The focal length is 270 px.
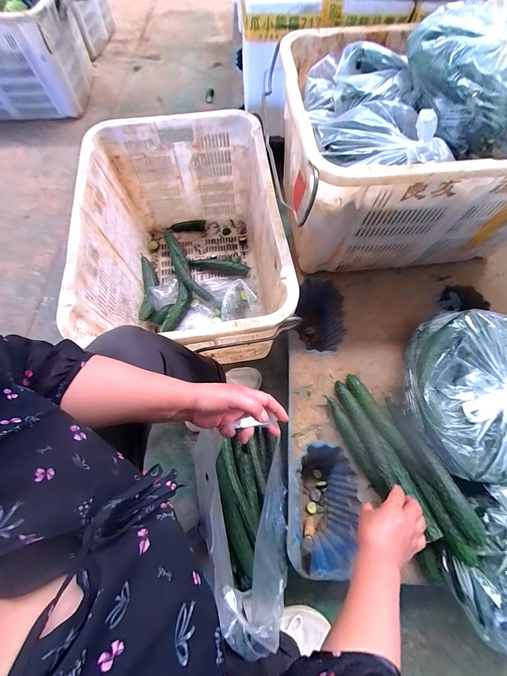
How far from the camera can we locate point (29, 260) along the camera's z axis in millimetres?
955

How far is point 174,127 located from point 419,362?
89.0 cm

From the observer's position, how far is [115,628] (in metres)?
0.162

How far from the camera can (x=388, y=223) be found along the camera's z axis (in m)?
0.607

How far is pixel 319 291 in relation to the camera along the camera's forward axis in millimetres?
816

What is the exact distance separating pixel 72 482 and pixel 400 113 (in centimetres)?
77.4

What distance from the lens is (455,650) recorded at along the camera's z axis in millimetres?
611

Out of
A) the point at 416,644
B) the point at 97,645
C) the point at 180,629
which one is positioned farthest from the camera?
the point at 416,644

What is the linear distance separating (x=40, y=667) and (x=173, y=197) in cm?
107.5

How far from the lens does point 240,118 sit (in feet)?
2.536

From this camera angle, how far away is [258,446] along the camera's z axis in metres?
0.696

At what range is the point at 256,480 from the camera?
651 millimetres

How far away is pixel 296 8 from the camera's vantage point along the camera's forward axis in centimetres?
74.4

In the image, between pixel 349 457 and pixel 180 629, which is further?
pixel 349 457

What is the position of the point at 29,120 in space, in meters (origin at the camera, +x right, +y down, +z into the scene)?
(-0.946, -0.920, 1.151)

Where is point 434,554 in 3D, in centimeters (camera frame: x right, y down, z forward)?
(35.0, 41.8, 52.6)

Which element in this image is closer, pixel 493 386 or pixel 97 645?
pixel 97 645

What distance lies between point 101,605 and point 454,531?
1.924 feet

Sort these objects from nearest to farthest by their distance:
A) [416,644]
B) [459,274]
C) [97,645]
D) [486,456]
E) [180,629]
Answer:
[97,645]
[180,629]
[486,456]
[416,644]
[459,274]

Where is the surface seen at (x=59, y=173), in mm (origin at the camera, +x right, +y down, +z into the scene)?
(-795, -673, 1114)

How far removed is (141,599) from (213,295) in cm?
78.9

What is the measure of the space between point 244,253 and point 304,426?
660 millimetres

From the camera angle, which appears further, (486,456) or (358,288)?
(358,288)
